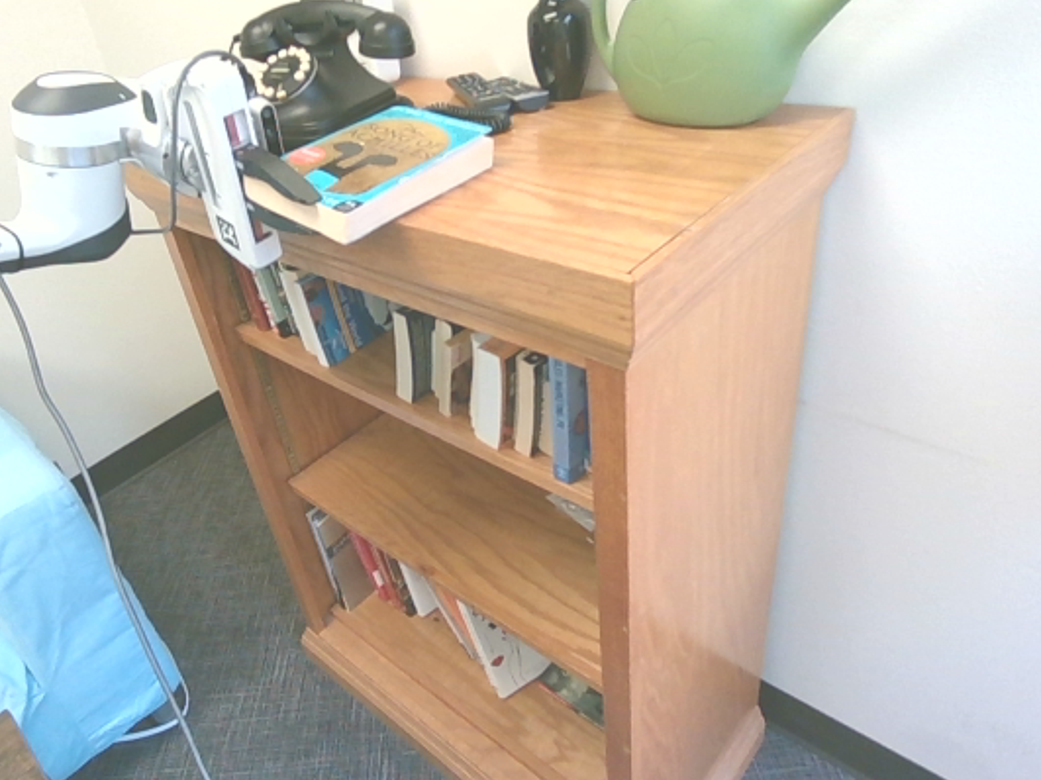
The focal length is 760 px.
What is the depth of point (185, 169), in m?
0.719
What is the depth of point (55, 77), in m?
0.718
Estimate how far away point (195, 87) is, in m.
0.639
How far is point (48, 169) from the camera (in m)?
0.708
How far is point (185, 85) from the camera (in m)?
0.646
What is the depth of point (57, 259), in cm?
73.8
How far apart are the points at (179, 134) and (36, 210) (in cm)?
16.5
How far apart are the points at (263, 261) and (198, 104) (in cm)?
16.3
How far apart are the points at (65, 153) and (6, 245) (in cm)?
9.9
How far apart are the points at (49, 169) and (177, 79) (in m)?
0.162
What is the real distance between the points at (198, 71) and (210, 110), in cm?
3.4
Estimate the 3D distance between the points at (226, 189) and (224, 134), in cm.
5.9
